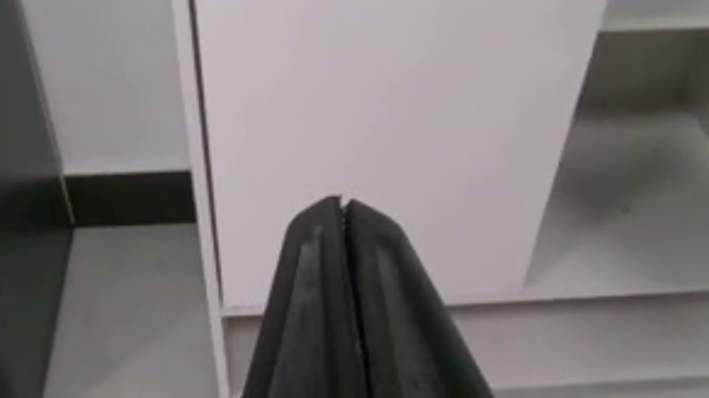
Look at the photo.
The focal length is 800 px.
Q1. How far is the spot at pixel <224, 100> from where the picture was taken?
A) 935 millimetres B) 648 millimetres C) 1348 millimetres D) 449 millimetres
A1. D

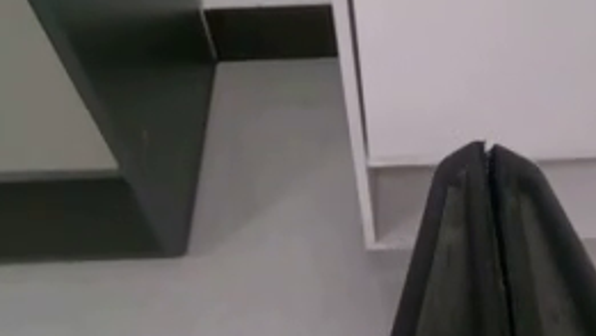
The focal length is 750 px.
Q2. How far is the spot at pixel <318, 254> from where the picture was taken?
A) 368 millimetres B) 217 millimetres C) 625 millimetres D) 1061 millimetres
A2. C

